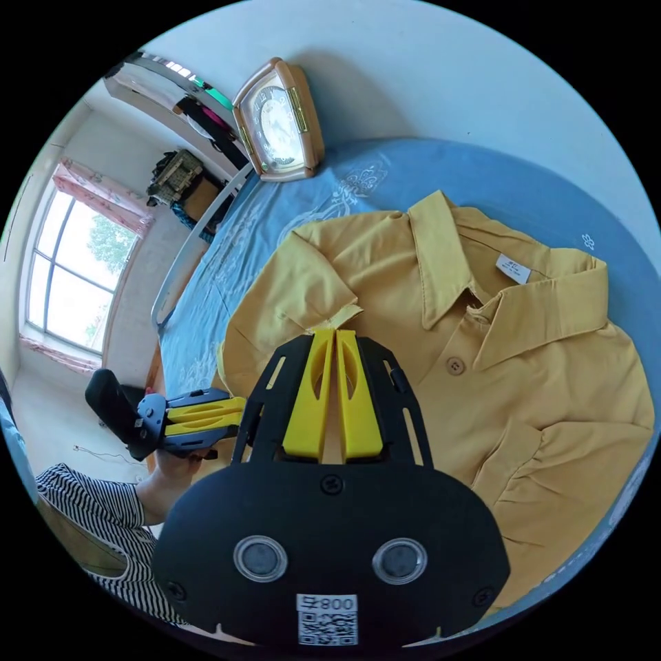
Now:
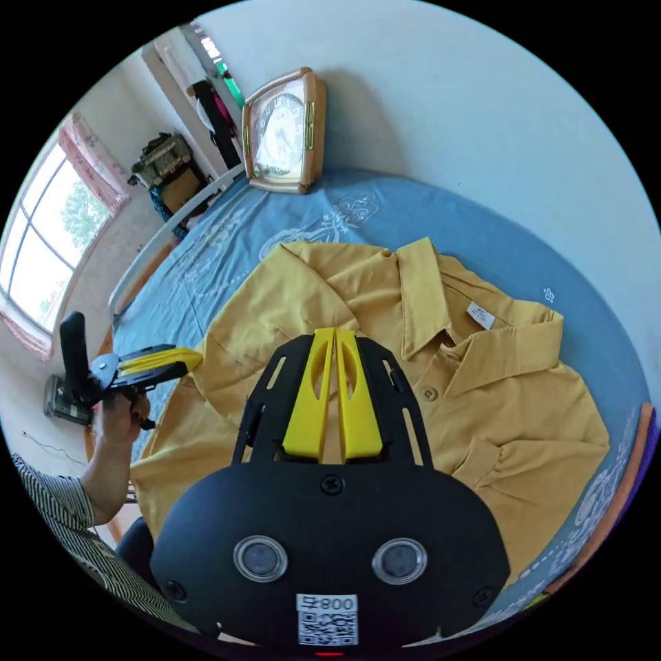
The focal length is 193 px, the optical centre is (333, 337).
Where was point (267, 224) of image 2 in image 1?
[282, 214]
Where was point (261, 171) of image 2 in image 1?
[269, 164]
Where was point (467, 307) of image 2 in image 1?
[496, 261]
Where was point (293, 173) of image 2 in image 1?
[298, 159]
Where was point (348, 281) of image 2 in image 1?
[359, 252]
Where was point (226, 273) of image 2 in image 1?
[250, 267]
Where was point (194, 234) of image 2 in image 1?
[219, 237]
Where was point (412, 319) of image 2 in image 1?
[432, 281]
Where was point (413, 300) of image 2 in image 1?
[430, 261]
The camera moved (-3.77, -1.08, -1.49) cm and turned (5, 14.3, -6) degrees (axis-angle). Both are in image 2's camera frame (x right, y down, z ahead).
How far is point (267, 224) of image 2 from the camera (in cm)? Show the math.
Match in image 1: (282, 214)
Lens distortion: too large to triangulate
Estimated depth ≈ 43.2 cm
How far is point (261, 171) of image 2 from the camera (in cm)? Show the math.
Match in image 1: (269, 164)
Lens distortion: too large to triangulate
Estimated depth ≈ 51.8 cm
